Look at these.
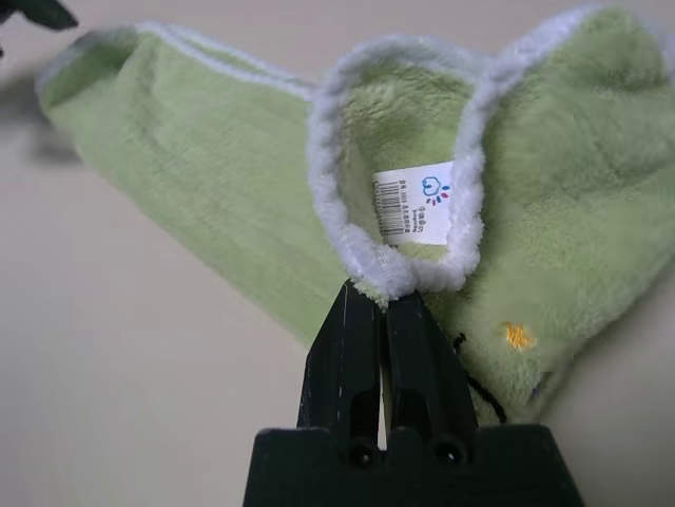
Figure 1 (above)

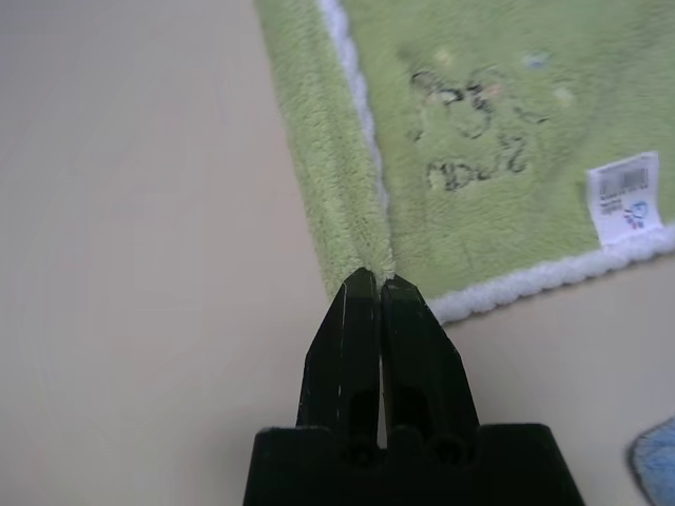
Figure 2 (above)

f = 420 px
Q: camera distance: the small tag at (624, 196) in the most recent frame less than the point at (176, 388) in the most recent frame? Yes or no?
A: No.
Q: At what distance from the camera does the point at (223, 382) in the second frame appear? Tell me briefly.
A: It's about 5.2 in away.
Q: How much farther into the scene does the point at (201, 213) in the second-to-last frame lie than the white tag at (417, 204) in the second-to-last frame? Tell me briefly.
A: Close to 2.6 in.
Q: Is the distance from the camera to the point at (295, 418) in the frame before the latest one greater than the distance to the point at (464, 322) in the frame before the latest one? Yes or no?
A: Yes.
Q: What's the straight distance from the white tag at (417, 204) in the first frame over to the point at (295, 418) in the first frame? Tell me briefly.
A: It comes to 3.4 in.
